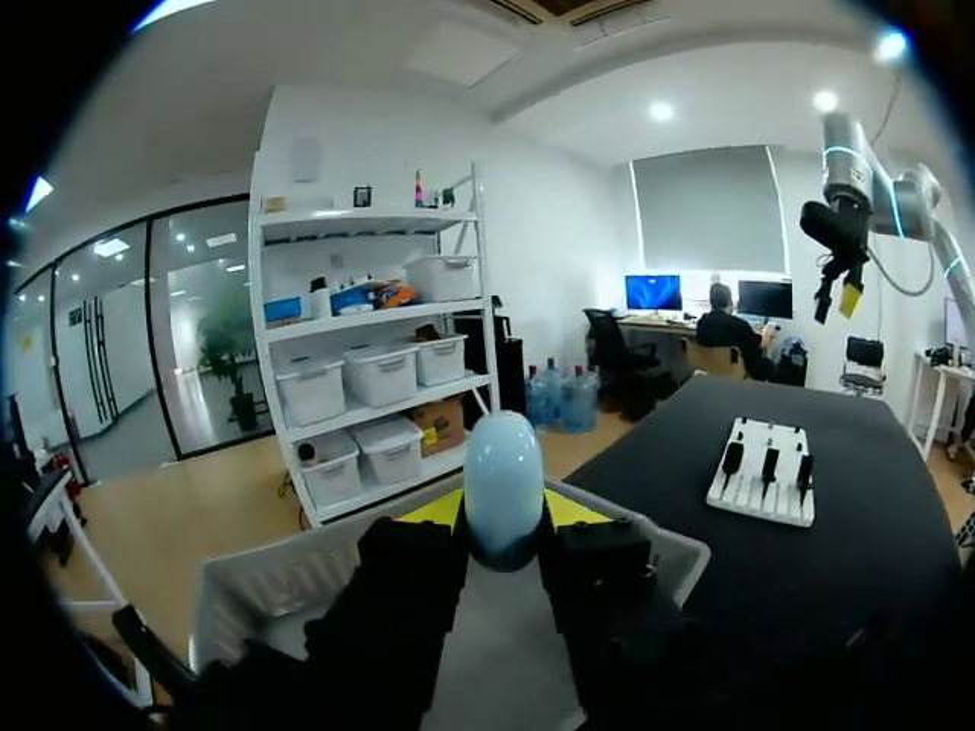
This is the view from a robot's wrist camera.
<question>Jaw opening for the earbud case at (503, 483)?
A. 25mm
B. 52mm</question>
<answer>A. 25mm</answer>
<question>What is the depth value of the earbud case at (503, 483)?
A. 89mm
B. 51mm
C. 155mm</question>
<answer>A. 89mm</answer>
